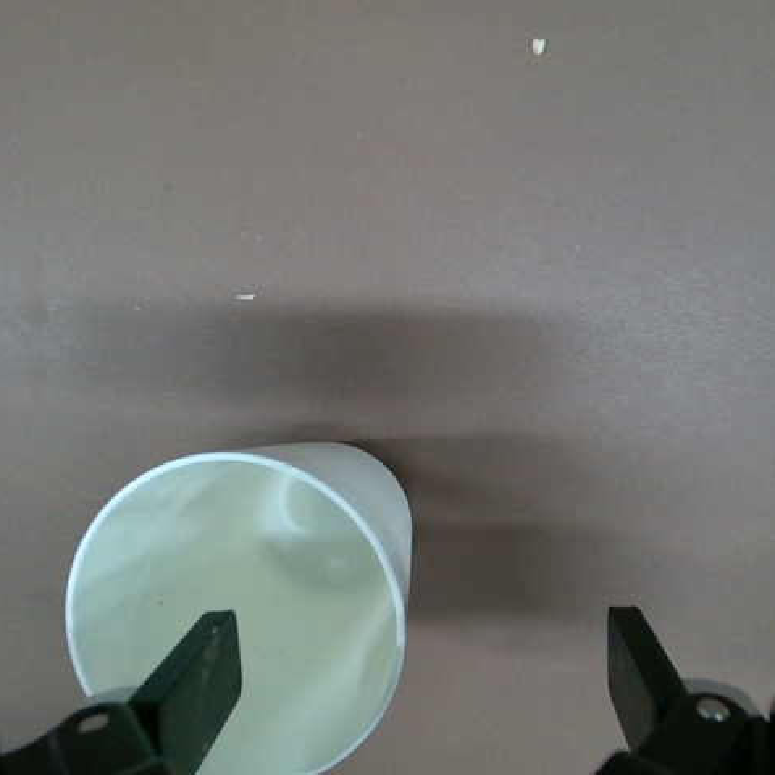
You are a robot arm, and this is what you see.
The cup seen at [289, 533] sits 7.3 cm from the gripper's fingertips.
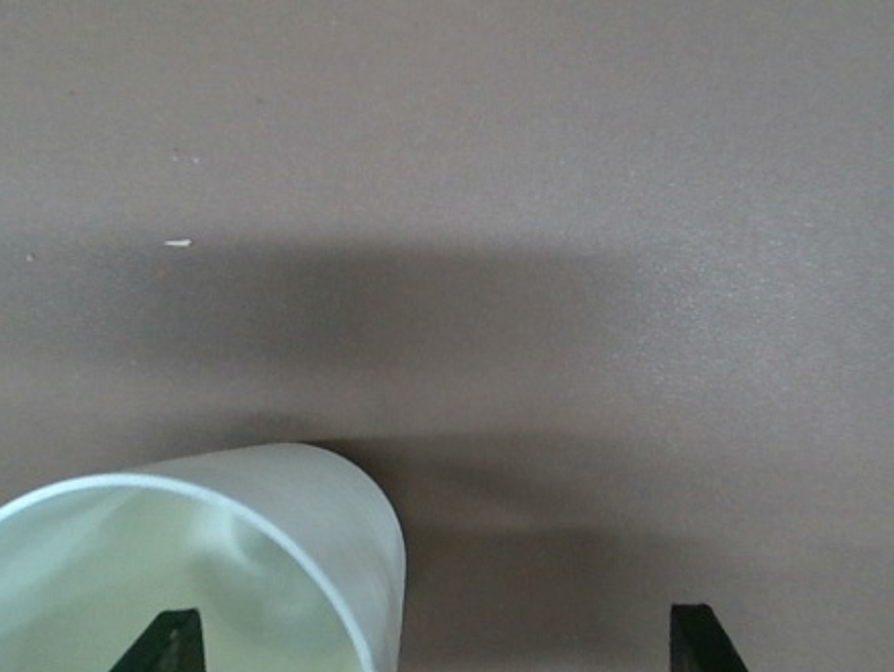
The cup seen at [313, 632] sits 4.9 cm from the gripper's fingertips.
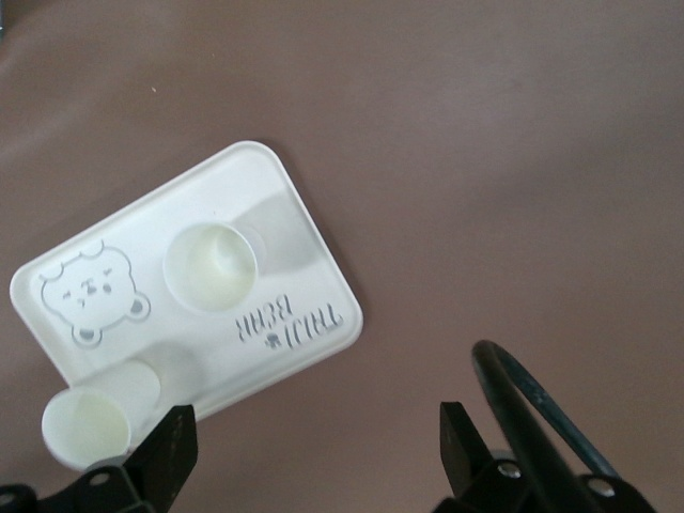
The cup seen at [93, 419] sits 29.4 cm from the gripper's fingertips.
